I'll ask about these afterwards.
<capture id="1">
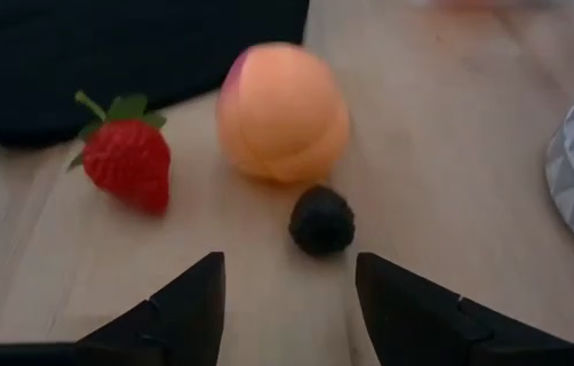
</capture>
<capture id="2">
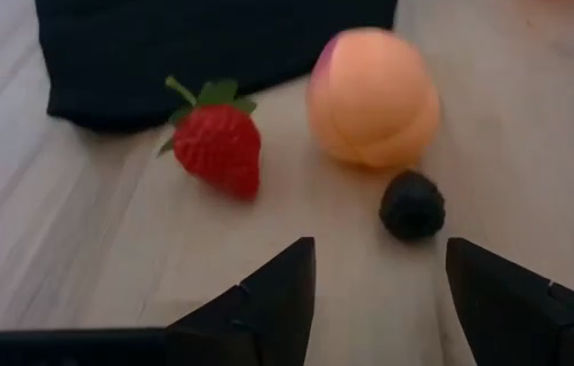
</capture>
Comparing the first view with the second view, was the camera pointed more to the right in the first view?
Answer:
yes
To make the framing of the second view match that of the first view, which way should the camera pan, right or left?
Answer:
right
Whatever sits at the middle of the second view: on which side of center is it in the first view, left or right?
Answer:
left
